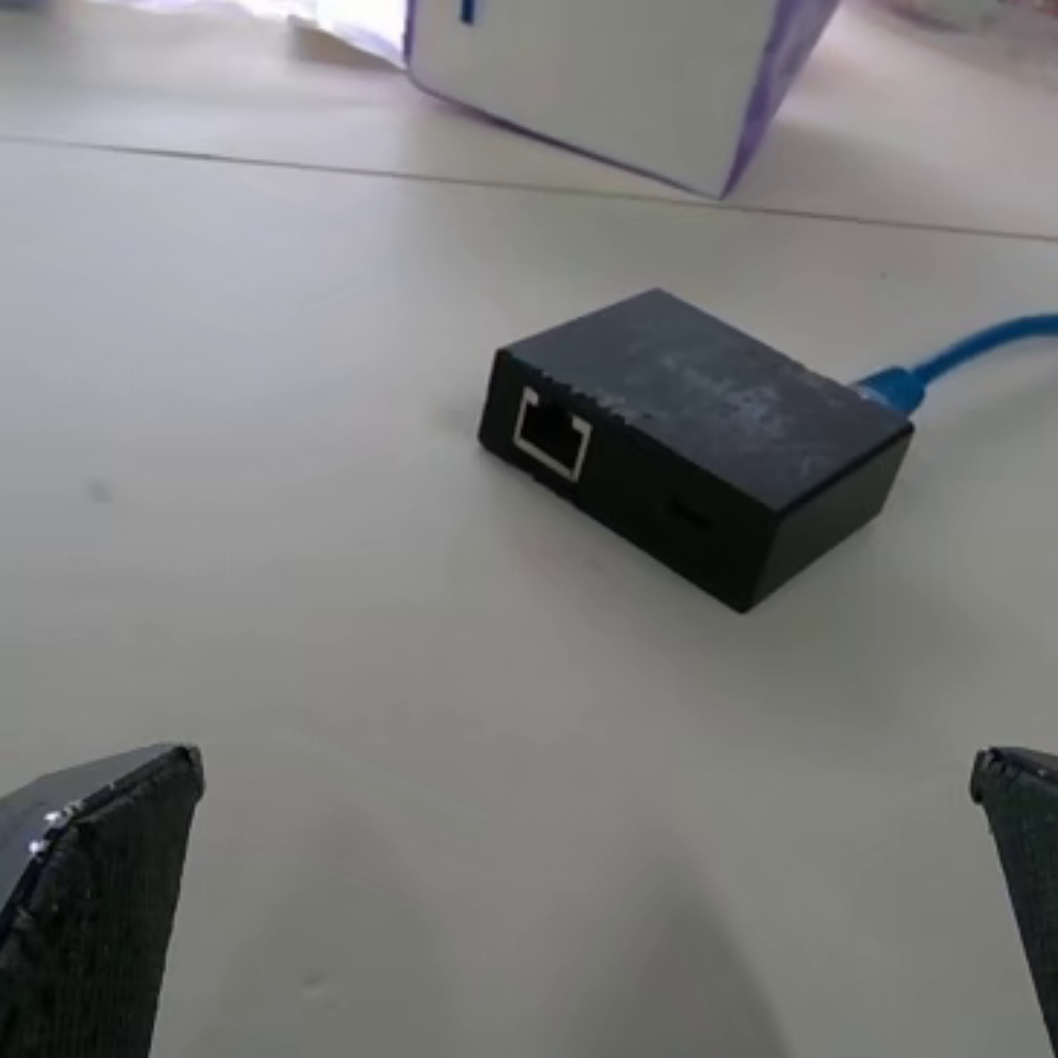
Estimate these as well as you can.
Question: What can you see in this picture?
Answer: A small black device with a port, a cable plugged into it, a white and purple package, a pale tabletop and two dark gripper jaws.

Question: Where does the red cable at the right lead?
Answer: The cable is blue, and it plugs into the back of the black device.

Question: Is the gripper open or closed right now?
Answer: Open, with its jaws wide apart.

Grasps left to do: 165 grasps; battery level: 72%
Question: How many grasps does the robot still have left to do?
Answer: There are 165 grasps left to do.

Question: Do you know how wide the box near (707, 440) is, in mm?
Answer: It measures about 62 millimeters.

